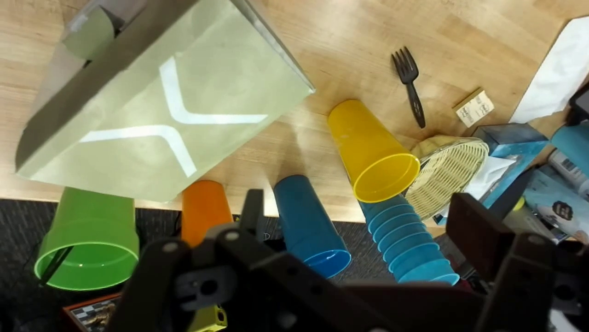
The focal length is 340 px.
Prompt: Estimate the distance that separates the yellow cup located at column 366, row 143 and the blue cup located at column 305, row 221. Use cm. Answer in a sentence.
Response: The 3D distance between the yellow cup located at column 366, row 143 and the blue cup located at column 305, row 221 comes to 15.3 cm.

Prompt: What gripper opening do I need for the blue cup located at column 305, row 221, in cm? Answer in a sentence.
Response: The estimated width of the blue cup located at column 305, row 221 is 7.4 cm.

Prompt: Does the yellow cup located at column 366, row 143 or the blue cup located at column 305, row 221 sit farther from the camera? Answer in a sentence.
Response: Out of the yellow cup located at column 366, row 143 and the blue cup located at column 305, row 221, the one further from the camera is the blue cup.

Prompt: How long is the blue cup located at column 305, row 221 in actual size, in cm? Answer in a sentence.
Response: Measured along its longest side, the blue cup located at column 305, row 221 is about 16.9 cm.

